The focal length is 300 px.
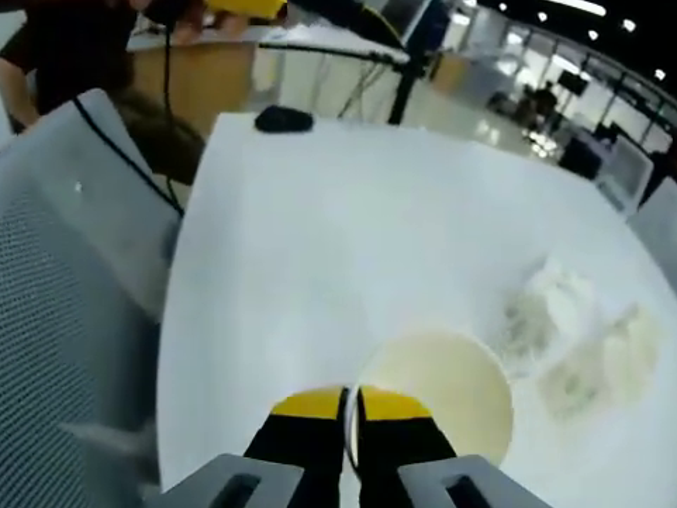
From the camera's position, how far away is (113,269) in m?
0.184

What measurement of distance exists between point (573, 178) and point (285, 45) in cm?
92.8

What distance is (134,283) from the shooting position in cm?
20.8

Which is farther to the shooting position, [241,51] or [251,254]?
[241,51]

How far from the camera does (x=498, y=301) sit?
0.288 meters

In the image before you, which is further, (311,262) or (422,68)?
(422,68)

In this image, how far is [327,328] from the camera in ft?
0.762

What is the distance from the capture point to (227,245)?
269 millimetres

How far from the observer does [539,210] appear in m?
0.471

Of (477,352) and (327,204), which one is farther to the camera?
(327,204)

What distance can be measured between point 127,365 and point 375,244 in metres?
0.261

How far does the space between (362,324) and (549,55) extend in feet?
20.734

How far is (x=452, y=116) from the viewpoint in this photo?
370.3 centimetres

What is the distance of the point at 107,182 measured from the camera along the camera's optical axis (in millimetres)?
180

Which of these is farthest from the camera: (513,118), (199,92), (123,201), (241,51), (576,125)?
(513,118)

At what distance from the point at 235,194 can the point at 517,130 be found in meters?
5.668

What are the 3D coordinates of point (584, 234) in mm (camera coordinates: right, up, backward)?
(518, 42, -469)

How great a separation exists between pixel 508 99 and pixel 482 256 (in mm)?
5859

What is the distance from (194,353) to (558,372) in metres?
0.341

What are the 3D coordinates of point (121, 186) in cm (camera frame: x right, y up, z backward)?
(-18.3, 5.7, -19.8)

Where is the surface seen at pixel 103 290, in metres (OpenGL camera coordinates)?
(-0.174, -0.027, -0.169)

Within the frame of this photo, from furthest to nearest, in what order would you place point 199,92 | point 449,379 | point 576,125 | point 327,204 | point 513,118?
point 513,118 → point 576,125 → point 199,92 → point 327,204 → point 449,379

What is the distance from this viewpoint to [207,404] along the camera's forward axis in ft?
0.558
